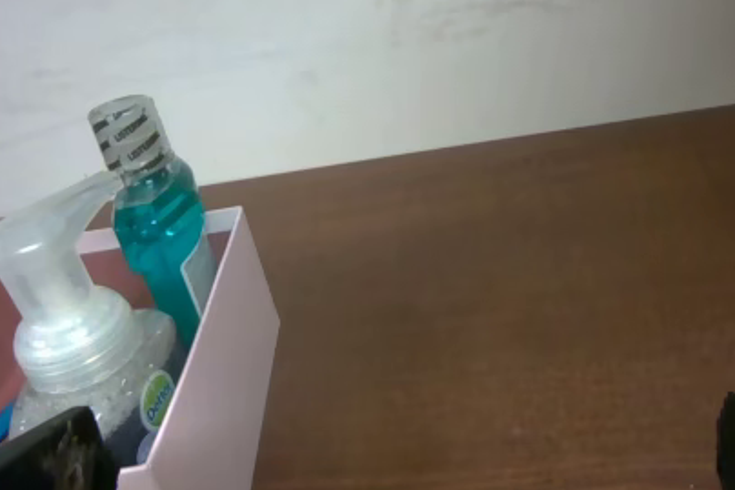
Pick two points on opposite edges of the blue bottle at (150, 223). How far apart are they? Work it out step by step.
True size ≈ 4.6 cm
Opposite edges: (117, 235), (203, 206)
Size in the image = √((203 − 117)² + (235 − 206)²) = 91 px
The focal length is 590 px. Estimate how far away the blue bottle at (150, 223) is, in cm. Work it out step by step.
Distance from the camera = focal length × true size ÷ size in the image = 590 × 4.6 ÷ 91 = 29.8 cm
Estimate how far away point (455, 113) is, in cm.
60.8
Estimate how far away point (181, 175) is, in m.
0.31
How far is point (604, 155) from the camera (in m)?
0.55
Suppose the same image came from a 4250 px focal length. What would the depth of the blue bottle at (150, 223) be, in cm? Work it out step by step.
Distance from the camera = focal length × true size ÷ size in the image = 4250 × 4.6 ÷ 91 = 214.8 cm
